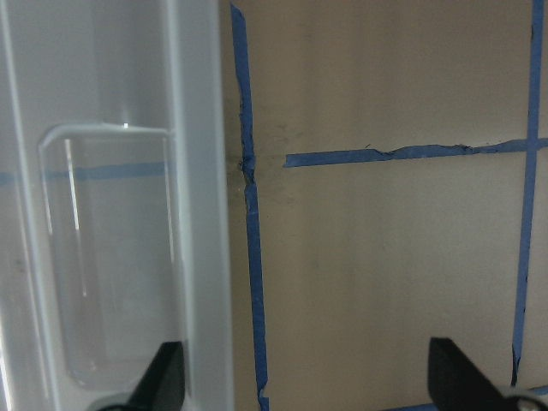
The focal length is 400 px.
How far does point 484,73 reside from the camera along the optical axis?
31.8 centimetres

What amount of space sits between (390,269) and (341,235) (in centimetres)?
5.4

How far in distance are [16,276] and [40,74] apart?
0.496 feet

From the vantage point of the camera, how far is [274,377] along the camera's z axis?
0.34 m

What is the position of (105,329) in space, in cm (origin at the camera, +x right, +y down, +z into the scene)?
(-13.9, 10.1, 31.7)

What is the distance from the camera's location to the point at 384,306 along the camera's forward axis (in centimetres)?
34.5

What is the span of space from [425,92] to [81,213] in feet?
0.93

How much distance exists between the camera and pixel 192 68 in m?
0.29

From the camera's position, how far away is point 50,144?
0.29 m

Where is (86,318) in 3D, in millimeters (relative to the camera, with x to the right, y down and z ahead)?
(-153, 92, 313)

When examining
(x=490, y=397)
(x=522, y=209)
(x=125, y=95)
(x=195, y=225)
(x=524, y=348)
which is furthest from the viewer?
(x=524, y=348)

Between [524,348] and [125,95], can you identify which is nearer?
[125,95]

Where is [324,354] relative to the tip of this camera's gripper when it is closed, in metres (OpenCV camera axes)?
(0.029, 0.073, 0.187)

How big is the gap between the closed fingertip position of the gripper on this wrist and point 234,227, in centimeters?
16.7

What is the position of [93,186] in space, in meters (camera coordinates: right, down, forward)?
(-0.139, -0.012, 0.296)

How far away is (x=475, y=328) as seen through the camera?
1.185 ft

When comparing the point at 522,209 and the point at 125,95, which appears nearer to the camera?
the point at 125,95

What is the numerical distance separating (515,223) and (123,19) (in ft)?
1.17

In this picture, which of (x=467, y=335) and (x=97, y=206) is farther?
(x=467, y=335)

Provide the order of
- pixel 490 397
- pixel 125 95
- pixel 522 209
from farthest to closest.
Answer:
1. pixel 522 209
2. pixel 125 95
3. pixel 490 397

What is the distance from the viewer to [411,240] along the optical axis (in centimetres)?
33.7

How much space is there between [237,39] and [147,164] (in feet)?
0.37

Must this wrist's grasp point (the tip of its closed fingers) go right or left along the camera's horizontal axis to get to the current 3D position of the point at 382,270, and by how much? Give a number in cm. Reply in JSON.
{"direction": "right", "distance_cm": 7.7}

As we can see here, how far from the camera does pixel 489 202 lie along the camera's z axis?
0.34 meters

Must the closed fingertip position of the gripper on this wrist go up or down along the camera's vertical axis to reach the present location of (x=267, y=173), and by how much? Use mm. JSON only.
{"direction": "up", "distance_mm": 83}

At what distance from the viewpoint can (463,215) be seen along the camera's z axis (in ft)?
1.11

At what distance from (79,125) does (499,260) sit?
363 millimetres
